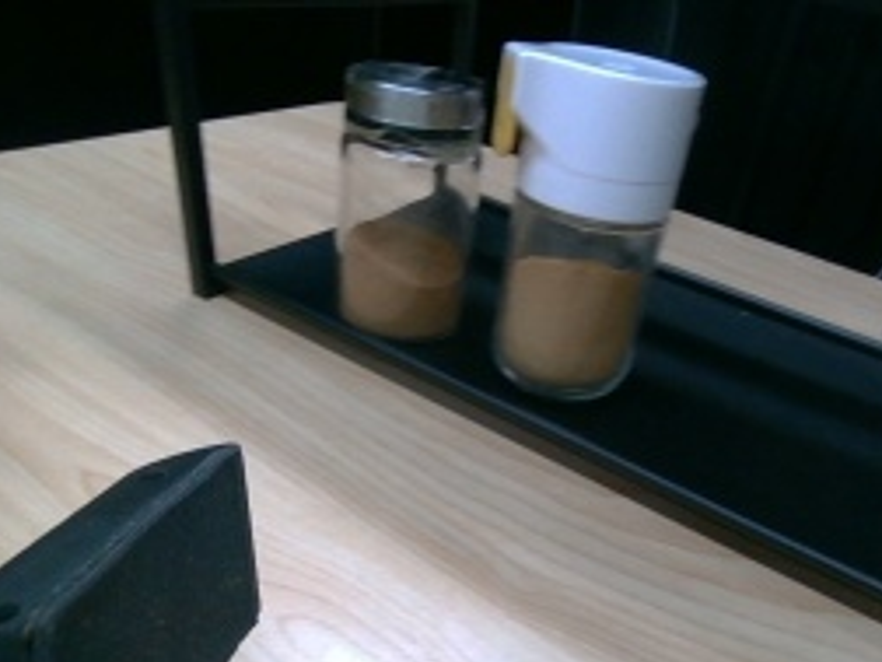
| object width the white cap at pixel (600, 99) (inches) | 2.6 |
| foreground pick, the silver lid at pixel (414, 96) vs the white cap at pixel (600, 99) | white cap |
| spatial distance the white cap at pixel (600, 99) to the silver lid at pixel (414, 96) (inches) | 3.2 |
